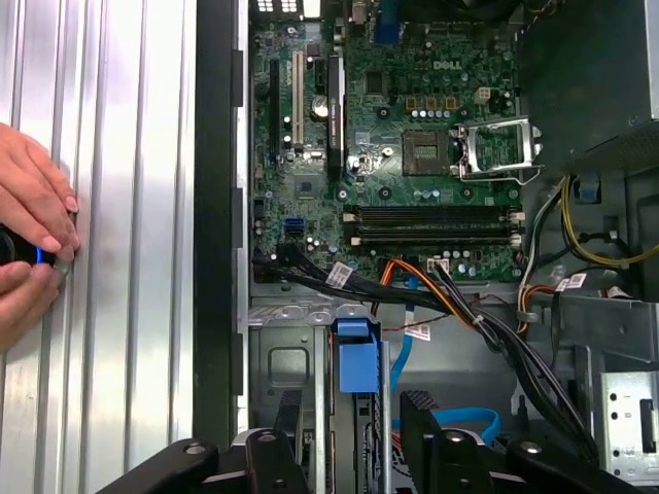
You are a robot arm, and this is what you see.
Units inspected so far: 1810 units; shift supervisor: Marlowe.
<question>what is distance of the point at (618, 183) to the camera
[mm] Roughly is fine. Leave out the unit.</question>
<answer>391</answer>
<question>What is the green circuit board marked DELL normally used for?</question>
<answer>Connecting a computer's components</answer>
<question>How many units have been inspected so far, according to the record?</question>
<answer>1810 units</answer>
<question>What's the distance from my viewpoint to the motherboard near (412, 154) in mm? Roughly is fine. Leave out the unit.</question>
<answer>378</answer>
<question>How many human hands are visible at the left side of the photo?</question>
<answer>Two human hands are visible.</answer>
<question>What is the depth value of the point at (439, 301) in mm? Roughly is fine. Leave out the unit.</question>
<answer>322</answer>
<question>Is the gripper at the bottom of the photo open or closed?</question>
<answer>The gripper is open.</answer>
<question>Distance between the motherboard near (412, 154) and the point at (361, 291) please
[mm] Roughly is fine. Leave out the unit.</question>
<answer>150</answer>
